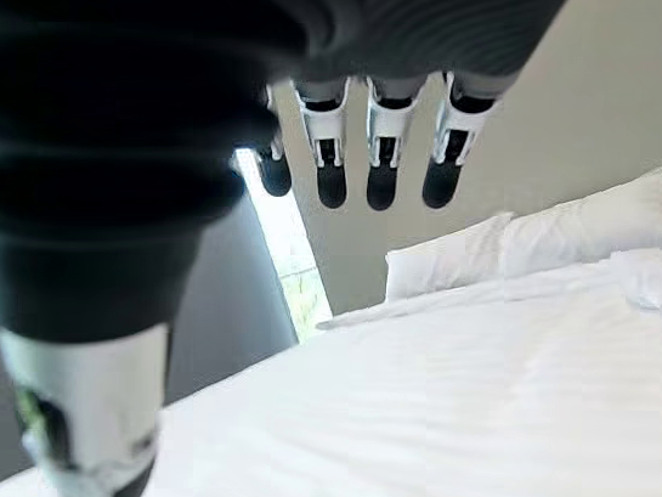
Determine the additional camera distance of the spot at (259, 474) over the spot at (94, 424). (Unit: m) 0.478 meters
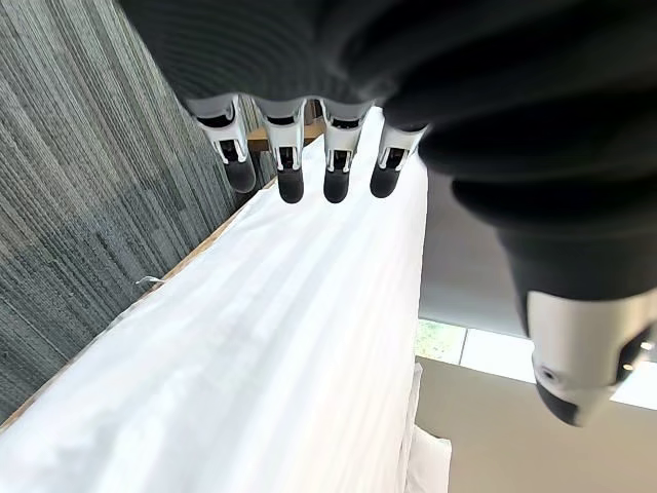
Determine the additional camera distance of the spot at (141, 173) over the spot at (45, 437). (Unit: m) 0.427 meters
